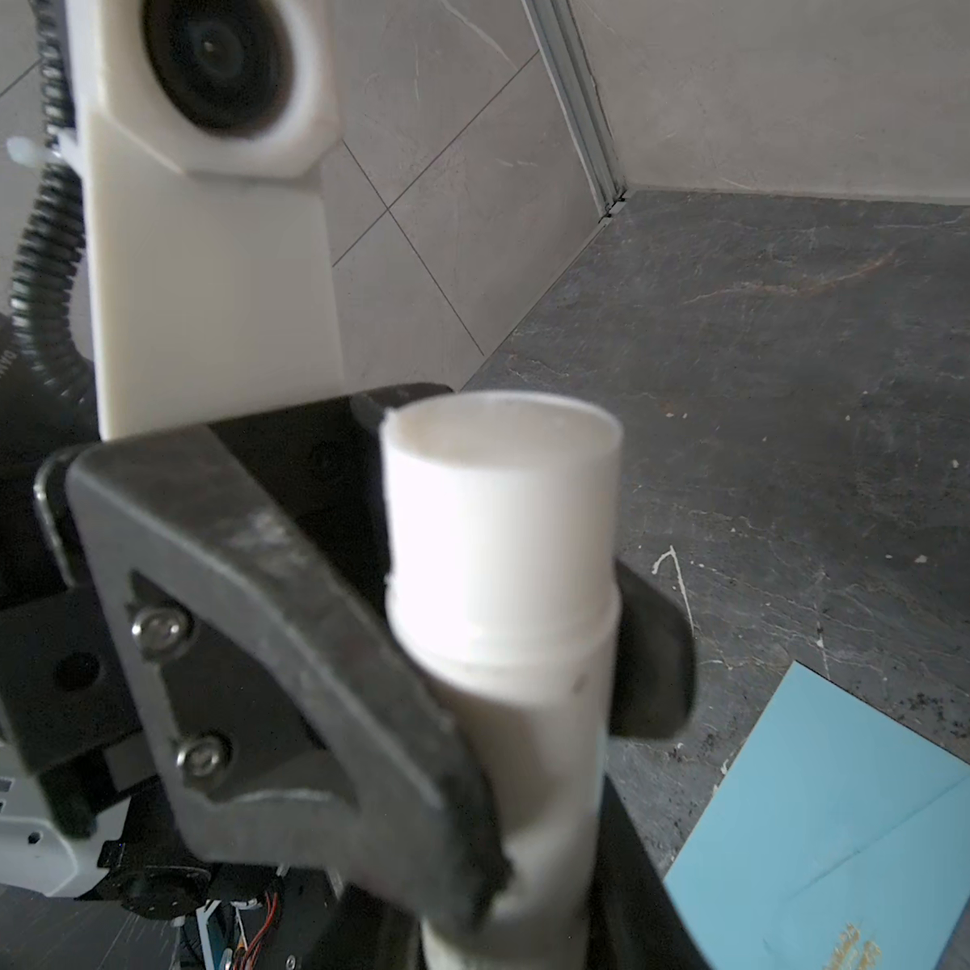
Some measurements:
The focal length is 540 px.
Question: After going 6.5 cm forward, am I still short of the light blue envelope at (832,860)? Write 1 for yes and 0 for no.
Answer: 1

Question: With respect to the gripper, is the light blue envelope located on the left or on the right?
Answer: Right.

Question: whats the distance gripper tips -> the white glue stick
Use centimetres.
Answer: 7 cm.

